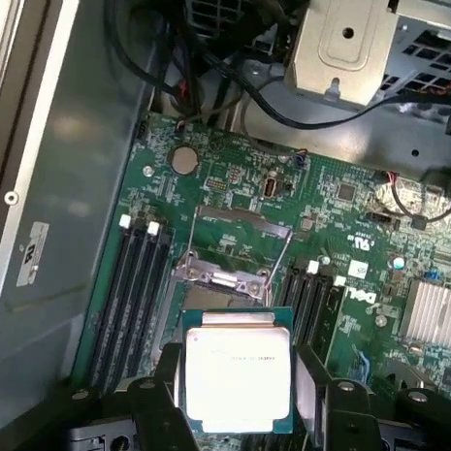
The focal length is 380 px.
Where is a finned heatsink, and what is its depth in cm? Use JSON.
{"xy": [438, 315], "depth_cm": 27.3}
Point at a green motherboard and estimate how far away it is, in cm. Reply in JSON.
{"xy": [352, 237], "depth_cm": 28.5}
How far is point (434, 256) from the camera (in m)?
0.284
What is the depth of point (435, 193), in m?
0.284
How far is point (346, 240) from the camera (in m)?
0.285
